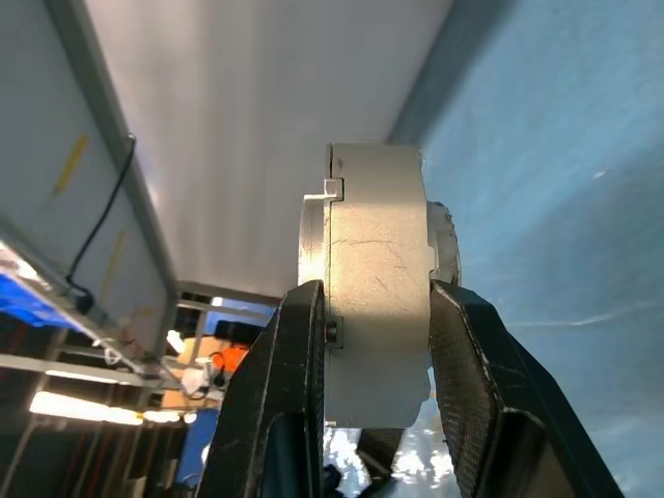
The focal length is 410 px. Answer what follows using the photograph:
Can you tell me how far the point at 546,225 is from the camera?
238 mm

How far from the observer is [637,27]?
0.651 ft

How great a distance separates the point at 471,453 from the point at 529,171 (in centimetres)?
23.7

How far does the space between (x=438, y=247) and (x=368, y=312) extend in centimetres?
2.5

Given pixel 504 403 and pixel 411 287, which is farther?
pixel 411 287

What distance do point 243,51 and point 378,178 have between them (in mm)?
517

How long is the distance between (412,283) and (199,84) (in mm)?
591

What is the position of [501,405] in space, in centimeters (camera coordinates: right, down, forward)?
(2.6, 2.3, 6.1)

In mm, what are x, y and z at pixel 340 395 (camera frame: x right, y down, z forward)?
(3, 35, 100)

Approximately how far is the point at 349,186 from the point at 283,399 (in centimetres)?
5.9

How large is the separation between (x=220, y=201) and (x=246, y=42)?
0.39 meters

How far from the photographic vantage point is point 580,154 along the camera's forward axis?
0.722 ft

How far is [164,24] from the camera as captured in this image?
20.24 inches

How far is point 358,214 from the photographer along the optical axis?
10.2 cm

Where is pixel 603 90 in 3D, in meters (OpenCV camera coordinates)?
(0.144, -0.083, 0.211)

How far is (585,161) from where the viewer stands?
21.6 centimetres

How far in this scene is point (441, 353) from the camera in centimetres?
8.9

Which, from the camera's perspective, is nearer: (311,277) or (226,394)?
(226,394)

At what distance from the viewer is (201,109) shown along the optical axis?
0.64 meters

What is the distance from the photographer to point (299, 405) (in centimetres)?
6.2

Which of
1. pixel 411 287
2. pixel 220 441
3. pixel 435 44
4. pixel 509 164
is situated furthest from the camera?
pixel 435 44

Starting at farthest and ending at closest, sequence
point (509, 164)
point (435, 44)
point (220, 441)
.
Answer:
point (435, 44)
point (509, 164)
point (220, 441)

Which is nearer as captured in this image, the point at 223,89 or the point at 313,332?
the point at 313,332
